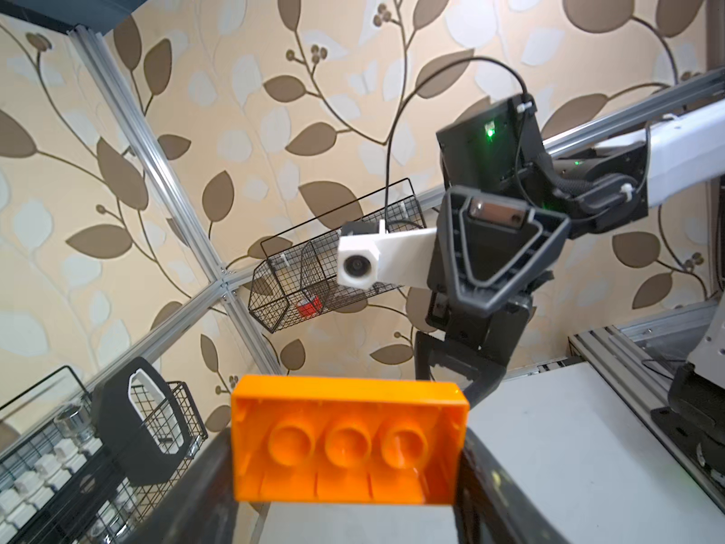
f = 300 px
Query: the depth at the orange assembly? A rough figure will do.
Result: Approx. 76 millimetres
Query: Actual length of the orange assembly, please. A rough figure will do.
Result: Approx. 59 millimetres
